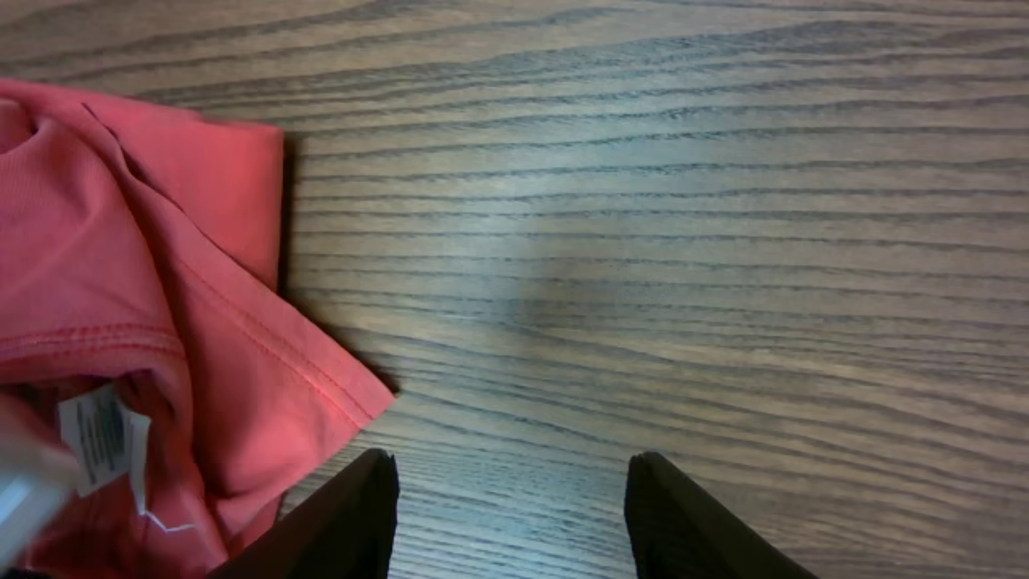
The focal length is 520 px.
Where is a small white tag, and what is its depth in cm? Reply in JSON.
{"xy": [105, 431], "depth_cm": 17.0}
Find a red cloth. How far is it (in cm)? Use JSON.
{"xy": [140, 185], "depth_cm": 17.9}
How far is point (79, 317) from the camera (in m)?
0.152
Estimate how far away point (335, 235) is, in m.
0.207
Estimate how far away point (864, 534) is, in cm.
19.6
